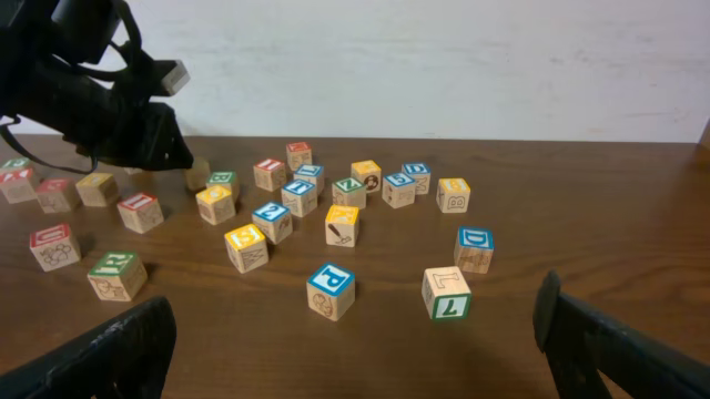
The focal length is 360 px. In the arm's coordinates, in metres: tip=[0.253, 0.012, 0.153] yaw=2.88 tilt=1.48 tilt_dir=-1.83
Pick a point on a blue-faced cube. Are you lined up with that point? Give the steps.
Blue-faced cube: at (331, 283)
Spot straight below the gripper: below the picture
Offset right in the picture ≈ -0.020 m
Offset up in the picture ≈ 0.150 m
Picture right, in the arm's axes = (cos(yaw), sin(yaw)) = (cos(2.88), sin(2.88)) = (-0.966, 0.259)
Picture up, in the arm's axes = (-sin(yaw), cos(yaw)) = (-0.259, -0.966)
Move = offset right * picture right + offset up * picture up = -0.020 * (-0.966, 0.259) + 0.150 * (-0.259, -0.966) = (-0.020, -0.150) m
Goal = tip + move = (0.253, 0.012) + (-0.020, -0.150) = (0.233, -0.138) m
Length of the move = sqrt((-0.020)^2 + (-0.150)^2) = 0.151 m
Lined up (within 0.02 m)? 0.151 >= 0.02, so no
